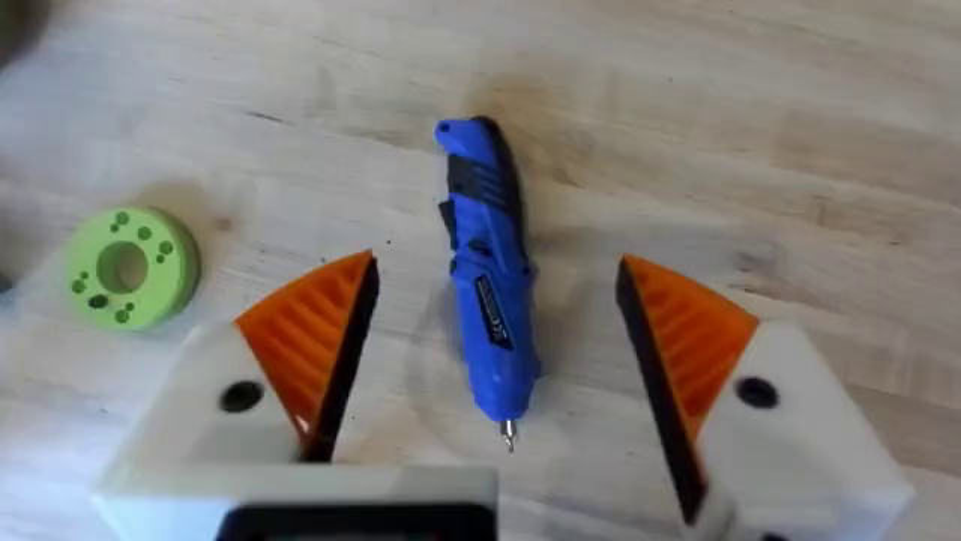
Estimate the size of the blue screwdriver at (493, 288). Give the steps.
True size ≈ 22.0 cm
Edges: (467, 119), (517, 434)
Size in pixels = √((517 - 467)² + (434 - 119)²) = 319 px
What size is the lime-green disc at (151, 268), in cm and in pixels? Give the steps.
True size ≈ 8.8 cm
Edges: (68, 268), (198, 268)
Size in pixels = 198 - 68 = 130 px
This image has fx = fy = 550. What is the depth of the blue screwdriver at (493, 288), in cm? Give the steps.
Depth = focal length · true size / size in pixels = 550 · 22.0 / 319 = 37.9 cm
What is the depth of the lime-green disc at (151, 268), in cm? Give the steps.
Depth = focal length · true size / size in pixels = 550 · 8.8 / 130 = 37.2 cm
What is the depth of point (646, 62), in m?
0.40
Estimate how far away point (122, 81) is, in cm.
41.1
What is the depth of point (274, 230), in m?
0.40
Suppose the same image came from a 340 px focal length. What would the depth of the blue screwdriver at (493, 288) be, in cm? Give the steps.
Depth = focal length · true size / size in pixels = 340 · 22.0 / 319 = 23.4 cm
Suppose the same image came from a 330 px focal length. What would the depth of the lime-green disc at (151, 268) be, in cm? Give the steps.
Depth = focal length · true size / size in pixels = 330 · 8.8 / 130 = 22.3 cm
